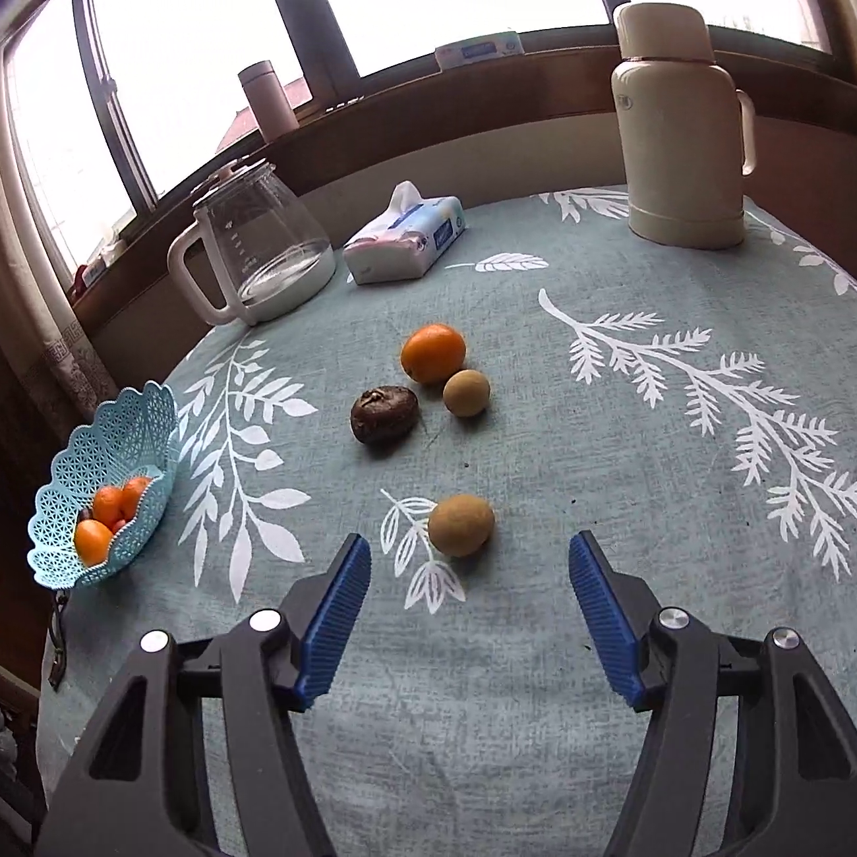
1. Let's figure out how wide the brown wrinkled fruit located at x=383, y=414 is.
41 millimeters
2. The small tan fruit located at x=460, y=522 — how wide is it in reality?
28 millimeters
